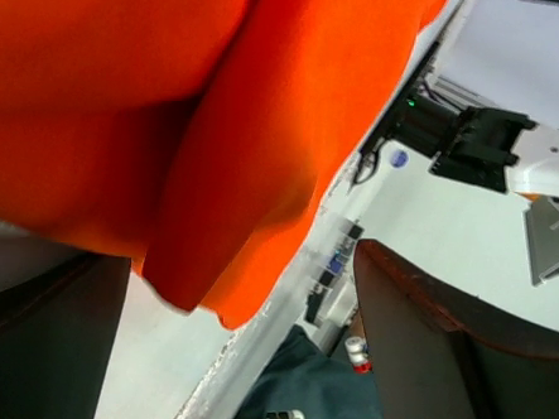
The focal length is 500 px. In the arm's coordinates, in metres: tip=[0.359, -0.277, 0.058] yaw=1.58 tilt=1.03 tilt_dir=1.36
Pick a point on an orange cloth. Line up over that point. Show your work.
Orange cloth: pixel (140, 68)
Going straight down, the gripper lands at: (159, 198)
Gap right in the image ≈ -0.005 m
Gap up in the image ≈ 0.073 m
Image right, in the arm's axes = (cos(yaw), sin(yaw)) = (cos(1.58), sin(1.58)) = (-0.009, 1.000)
Image up, in the arm's axes = (-sin(yaw), cos(yaw)) = (-1.000, -0.009)
Move = gap right × image right + gap up × image up = -0.005 × (-0.009, 1.000) + 0.073 × (-1.000, -0.009) = (-0.073, -0.006) m
New position = tip + move = (0.359, -0.277) + (-0.073, -0.006) = (0.286, -0.283) m
Distance to move = √((-0.073)² + (-0.006)²) = 0.073 m
Already lined up (within 0.02 m)? 0.073 ≥ 0.02, so no
